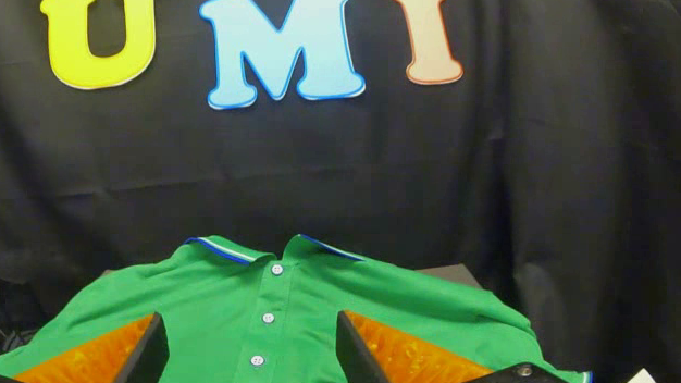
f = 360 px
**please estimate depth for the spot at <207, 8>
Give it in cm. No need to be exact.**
Estimated at 66 centimeters.

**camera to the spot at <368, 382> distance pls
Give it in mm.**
About 109 millimeters from the camera.

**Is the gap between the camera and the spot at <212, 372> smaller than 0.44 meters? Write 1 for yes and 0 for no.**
1

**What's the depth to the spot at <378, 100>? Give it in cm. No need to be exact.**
It's roughly 78 centimeters from the lens.

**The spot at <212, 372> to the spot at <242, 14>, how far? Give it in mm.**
About 776 millimeters.

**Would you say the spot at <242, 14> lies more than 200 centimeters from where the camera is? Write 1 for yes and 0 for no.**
0

